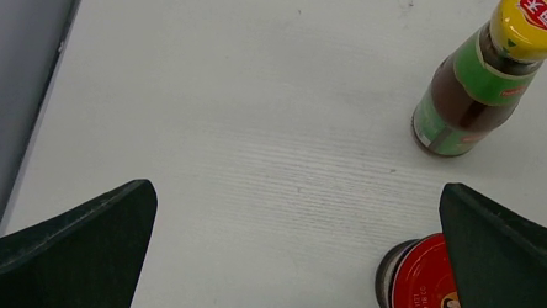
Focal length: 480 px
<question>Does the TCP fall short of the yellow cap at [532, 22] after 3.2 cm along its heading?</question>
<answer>Yes</answer>
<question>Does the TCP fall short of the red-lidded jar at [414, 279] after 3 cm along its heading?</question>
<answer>No</answer>
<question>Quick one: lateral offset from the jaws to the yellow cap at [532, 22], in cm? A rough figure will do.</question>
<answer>Roughly 9 cm right.</answer>
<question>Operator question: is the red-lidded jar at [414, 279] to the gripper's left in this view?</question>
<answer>No</answer>
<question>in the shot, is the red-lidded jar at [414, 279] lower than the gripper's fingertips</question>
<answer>Yes.</answer>
